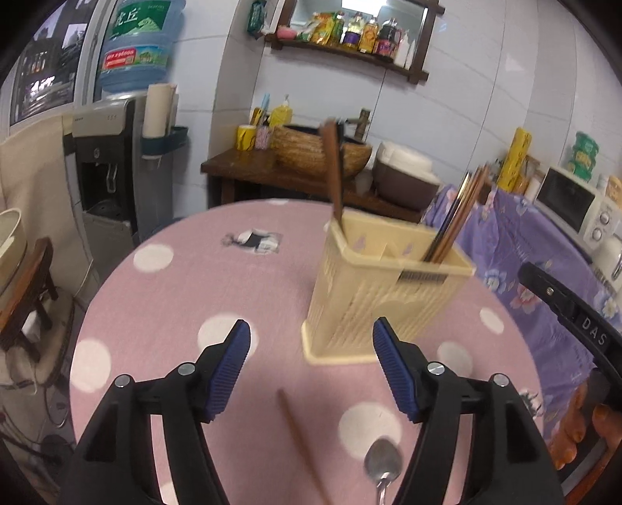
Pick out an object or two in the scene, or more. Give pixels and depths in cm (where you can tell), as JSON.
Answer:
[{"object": "pink dotted table", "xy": [187, 295], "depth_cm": 29.0}, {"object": "metal spoon", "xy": [382, 464]}, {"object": "wooden utensil", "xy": [333, 171], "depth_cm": 18.2}, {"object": "brown stick", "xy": [299, 438], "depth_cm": 18.3}, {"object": "cream holder", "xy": [384, 295], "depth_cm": 19.4}]

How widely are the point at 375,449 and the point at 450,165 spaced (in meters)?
1.33

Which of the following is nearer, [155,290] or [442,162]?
[155,290]

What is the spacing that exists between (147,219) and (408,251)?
0.88 meters

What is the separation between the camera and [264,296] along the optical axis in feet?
1.07

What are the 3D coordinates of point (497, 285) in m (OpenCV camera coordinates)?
(0.793, 0.104, 0.785)

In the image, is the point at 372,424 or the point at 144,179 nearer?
the point at 372,424

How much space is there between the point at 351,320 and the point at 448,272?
0.10 m

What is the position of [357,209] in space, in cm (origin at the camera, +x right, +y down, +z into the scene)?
(15.5, -17.6, 79.0)

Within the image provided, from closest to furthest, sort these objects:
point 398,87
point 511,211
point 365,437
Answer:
point 365,437 → point 511,211 → point 398,87

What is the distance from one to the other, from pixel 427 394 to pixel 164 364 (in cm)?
25.4

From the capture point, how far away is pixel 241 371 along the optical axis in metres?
0.23

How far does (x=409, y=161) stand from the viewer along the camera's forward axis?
0.65 meters

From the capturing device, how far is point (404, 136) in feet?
3.35

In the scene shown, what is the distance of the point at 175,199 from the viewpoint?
0.89 metres

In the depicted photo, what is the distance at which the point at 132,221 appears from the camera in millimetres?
648

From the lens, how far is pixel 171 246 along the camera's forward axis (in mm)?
359

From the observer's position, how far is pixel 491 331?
0.36 meters
